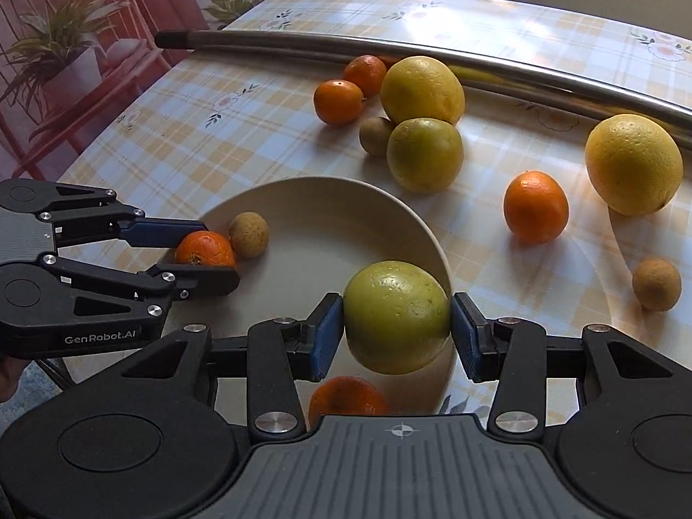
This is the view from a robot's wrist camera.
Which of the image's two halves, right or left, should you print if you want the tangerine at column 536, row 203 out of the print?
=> Left.
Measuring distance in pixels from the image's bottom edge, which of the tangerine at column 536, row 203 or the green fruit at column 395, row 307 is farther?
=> The tangerine.
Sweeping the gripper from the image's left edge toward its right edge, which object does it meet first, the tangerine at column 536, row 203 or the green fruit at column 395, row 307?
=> The green fruit.
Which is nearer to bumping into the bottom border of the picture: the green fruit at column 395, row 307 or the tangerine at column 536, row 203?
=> The green fruit.
